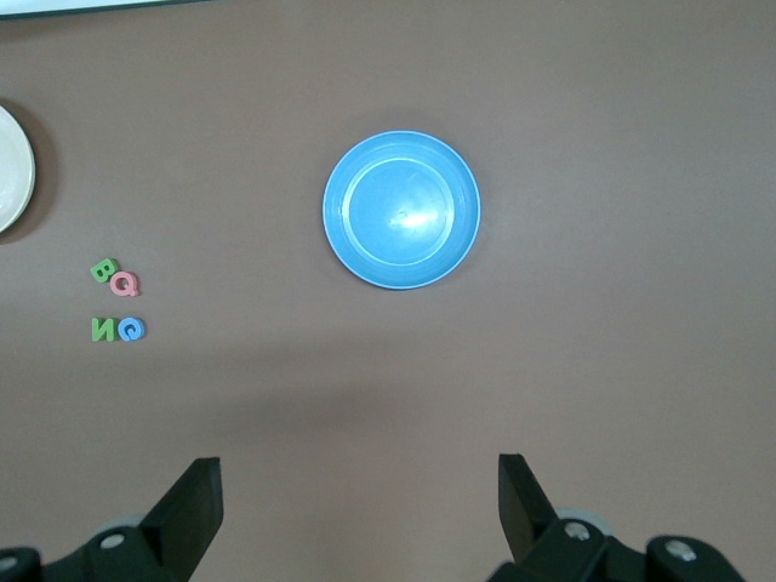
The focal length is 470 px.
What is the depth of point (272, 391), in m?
0.630
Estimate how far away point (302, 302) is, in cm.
62.3
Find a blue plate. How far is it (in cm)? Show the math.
Location: (403, 194)
Endpoints: (401, 131), (401, 289)
Size in the image = 289 - 131 = 158 px
True size: about 19.7 cm
Depth = focal length * true size / size in the image = 470 * 19.7 / 158 = 58.6 cm
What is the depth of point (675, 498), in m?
0.618
